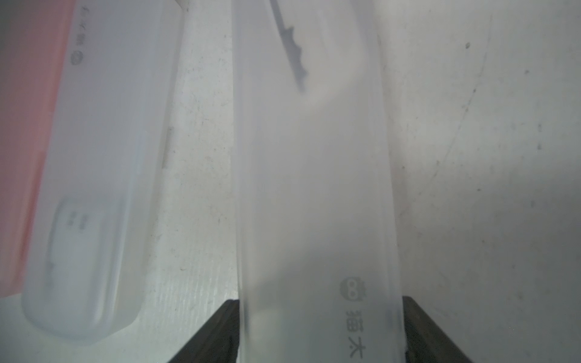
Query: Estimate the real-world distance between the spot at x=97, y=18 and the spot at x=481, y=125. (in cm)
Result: 23.9 cm.
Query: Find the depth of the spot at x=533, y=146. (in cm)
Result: 9.2 cm.
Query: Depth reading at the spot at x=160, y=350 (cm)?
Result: 12.2 cm.
